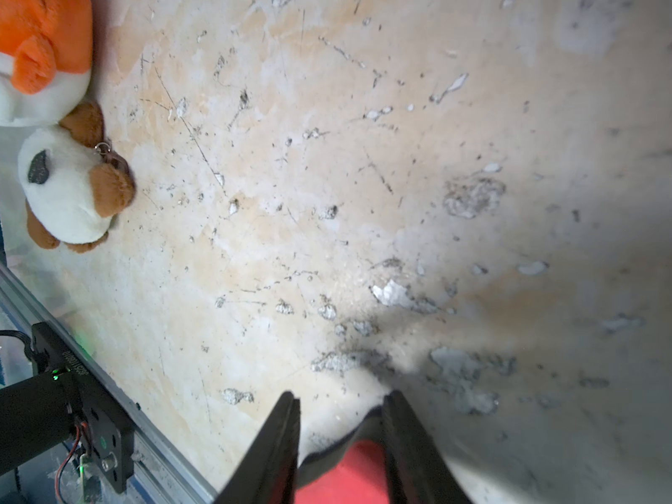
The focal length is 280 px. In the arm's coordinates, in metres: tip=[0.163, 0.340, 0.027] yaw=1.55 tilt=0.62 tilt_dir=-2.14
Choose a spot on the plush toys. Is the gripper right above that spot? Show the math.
Plush toys: at (64, 192)
Going straight down, the gripper lands at: (361, 373)
Error right in the image ~ -0.188 m
Error up in the image ~ 0.067 m
Image right, in the arm's axes = (cos(yaw), sin(yaw)) = (cos(1.55), sin(1.55)) = (0.021, 1.000)
Image up, in the arm's axes = (-sin(yaw), cos(yaw)) = (-1.000, 0.021)
Move = error right * image right + error up * image up = -0.188 * (0.021, 1.000) + 0.067 * (-1.000, 0.021) = (-0.071, -0.187) m
New position = tip + move = (0.163, 0.340) + (-0.071, -0.187) = (0.092, 0.153) m
Distance to move = sqrt((-0.071)**2 + (-0.187)**2) = 0.200 m
Lined up (within 0.02 m)? 0.200 >= 0.02, so no
